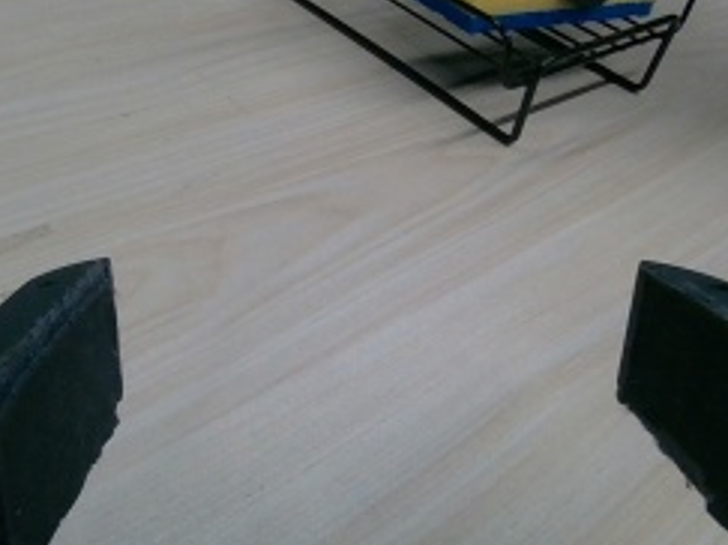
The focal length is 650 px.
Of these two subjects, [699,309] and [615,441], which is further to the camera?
[615,441]

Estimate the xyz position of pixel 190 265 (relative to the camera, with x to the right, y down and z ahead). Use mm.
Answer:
(-61, -3, 224)

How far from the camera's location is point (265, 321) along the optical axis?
21.3 cm

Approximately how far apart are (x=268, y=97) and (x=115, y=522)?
21.0cm

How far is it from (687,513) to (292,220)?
0.158 m

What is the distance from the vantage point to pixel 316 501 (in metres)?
0.173

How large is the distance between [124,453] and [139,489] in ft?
0.038

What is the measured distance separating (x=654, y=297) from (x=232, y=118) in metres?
0.231

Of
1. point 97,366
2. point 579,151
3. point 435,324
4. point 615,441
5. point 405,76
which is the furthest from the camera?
point 405,76

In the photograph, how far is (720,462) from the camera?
86 mm

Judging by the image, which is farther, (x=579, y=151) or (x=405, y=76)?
(x=405, y=76)

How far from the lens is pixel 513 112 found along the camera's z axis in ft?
1.078

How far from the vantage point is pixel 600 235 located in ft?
0.885

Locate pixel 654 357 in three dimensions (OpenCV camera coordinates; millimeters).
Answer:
(42, 12, 97)

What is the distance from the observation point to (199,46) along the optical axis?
1.091ft

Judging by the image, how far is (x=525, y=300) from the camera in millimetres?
238

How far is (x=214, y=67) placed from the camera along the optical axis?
1.051 ft
